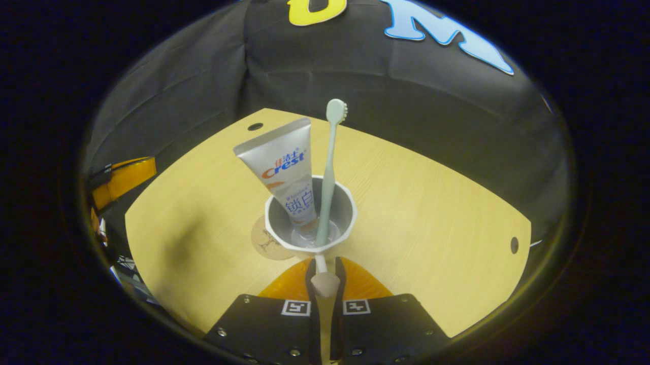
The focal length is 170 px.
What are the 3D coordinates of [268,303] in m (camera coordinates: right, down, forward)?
(-0.026, 0.060, 0.065)

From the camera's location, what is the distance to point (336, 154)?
1.150 ft

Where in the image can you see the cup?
(310, 239)

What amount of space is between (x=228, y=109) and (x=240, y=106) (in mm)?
77

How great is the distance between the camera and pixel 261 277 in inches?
7.47

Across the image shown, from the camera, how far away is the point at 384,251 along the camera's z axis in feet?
0.681

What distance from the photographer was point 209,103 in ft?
2.058

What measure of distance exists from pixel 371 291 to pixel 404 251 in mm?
152

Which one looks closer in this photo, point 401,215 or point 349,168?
point 401,215

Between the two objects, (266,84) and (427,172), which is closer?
(427,172)

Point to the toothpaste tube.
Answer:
(284,165)

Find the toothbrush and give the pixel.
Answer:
(329,167)

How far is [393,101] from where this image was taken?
36.6 cm

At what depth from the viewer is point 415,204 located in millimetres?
253

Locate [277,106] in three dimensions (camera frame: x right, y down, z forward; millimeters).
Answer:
(-213, -515, 689)

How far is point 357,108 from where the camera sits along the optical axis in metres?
0.470

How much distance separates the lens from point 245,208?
0.861 feet

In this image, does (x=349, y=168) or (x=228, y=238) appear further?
(x=349, y=168)

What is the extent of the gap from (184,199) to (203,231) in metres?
0.130

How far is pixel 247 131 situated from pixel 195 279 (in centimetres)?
47.6
